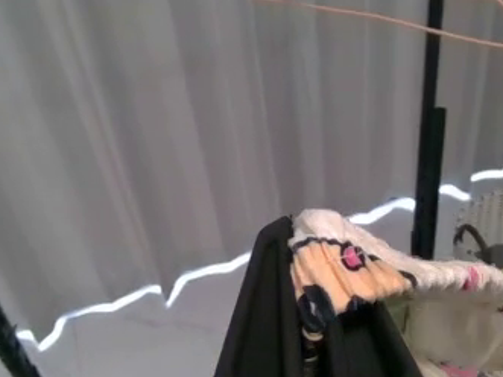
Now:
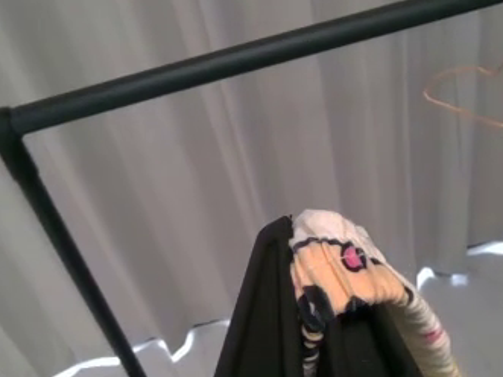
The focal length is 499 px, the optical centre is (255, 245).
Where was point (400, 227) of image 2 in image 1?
[265, 196]
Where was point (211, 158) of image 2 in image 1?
[70, 120]
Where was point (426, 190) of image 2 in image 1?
[285, 158]
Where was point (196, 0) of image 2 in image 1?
out of view
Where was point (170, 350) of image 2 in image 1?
[37, 339]
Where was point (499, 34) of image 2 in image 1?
[332, 6]
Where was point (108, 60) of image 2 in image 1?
out of view
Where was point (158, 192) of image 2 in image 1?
[14, 156]
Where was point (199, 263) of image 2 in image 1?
[65, 239]
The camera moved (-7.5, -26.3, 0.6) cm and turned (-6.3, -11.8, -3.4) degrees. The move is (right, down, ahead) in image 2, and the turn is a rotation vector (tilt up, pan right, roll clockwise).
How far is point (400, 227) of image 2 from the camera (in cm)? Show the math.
Match in image 1: (265, 196)
Lens distortion: small
With the camera's turn undone = (265, 196) rotated by (6.3, 11.8, 3.4) degrees = (376, 141)
Parallax in y = 141 - 227 = -86 px
Pixels from centre = 141 - 245 = -104 px
Depth = (focal length * move down - pixels from centre * move ahead) / parallax = (499 * (-26.3) - (-104) * 0.6) / (-86) = (-13123.7 - (-62.4)) / (-86) = -13061.3 / (-86) = 151.9 cm
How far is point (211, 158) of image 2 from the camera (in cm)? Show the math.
Match in image 1: (70, 120)
Lens distortion: small
With the camera's turn undone = (70, 120) rotated by (6.3, 11.8, 3.4) degrees = (185, 60)
Parallax in y = 60 - 158 = -98 px
Pixels from centre = 60 - 245 = -185 px
Depth = (focal length * move down - pixels from centre * move ahead) / parallax = (499 * (-26.3) - (-185) * 0.6) / (-98) = (-13123.7 - (-111)) / (-98) = -13012.7 / (-98) = 132.8 cm
